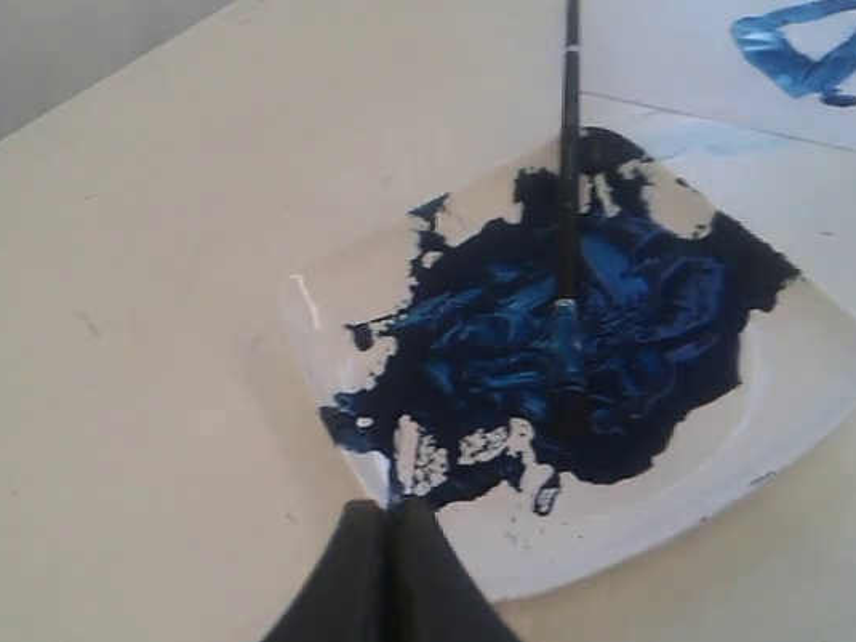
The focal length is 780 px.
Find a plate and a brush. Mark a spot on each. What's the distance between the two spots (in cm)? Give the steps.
Plate: pixel (725, 364), depth ≈ 37.9 cm
Brush: pixel (568, 396), depth ≈ 38.9 cm
Difference across the image ≈ 7.4 cm
Depth difference = 38.9 - 37.9 = 1.0 cm
Distance = √(difference across the image² + depth difference²) = √(7.4² + 1.0²) = 7.5 cm
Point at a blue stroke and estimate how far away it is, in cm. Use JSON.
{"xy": [760, 40], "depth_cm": 52.7}
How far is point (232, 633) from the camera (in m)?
0.35
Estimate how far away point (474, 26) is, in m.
0.62
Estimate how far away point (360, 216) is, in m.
0.51
